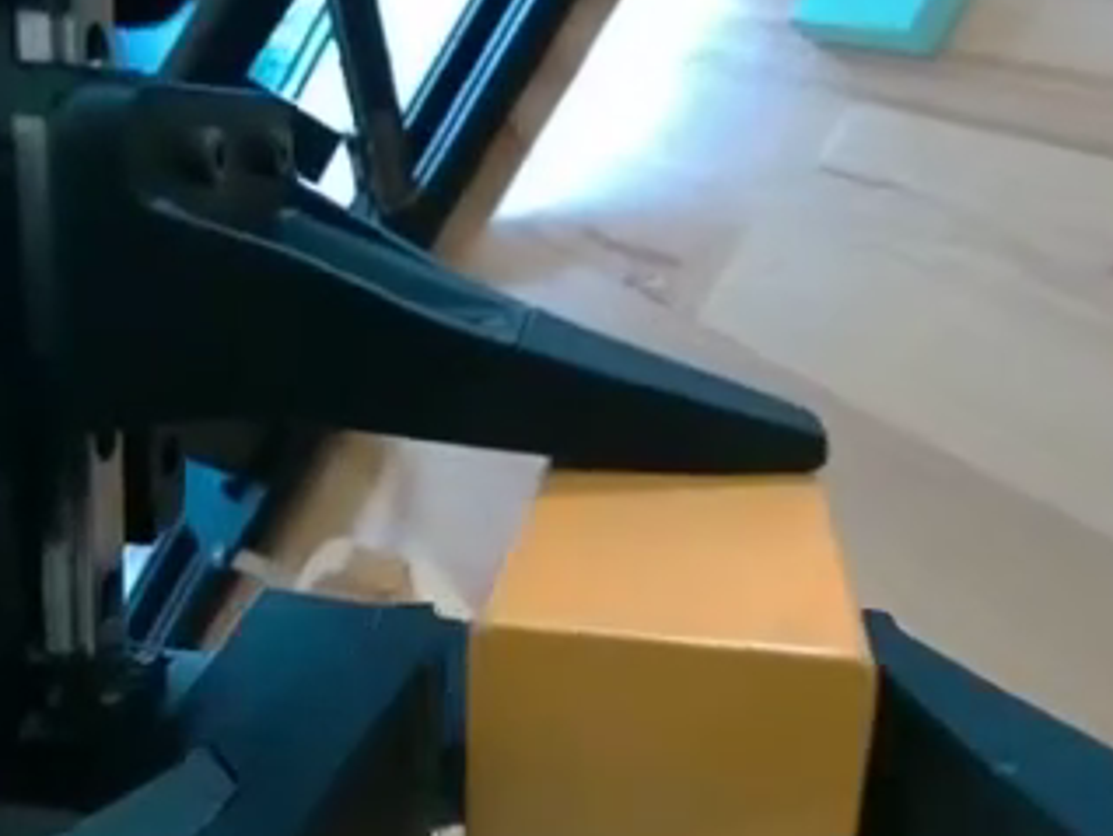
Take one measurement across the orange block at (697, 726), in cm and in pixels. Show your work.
Physical size ≈ 3.2 cm
Edge pixels: (472, 720), (871, 731)
Apparent size = √((871 − 472)² + (731 − 720)²) = 399 px
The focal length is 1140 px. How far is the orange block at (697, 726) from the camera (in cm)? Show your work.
Depth = focal length × physical size / apparent size = 1140 × 3.2 / 399 = 9.1 cm
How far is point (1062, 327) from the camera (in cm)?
33.0
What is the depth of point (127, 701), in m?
0.144
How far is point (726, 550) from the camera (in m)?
0.109
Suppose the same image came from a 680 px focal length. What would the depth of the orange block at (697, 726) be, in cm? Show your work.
Depth = focal length × physical size / apparent size = 680 × 3.2 / 399 = 5.5 cm
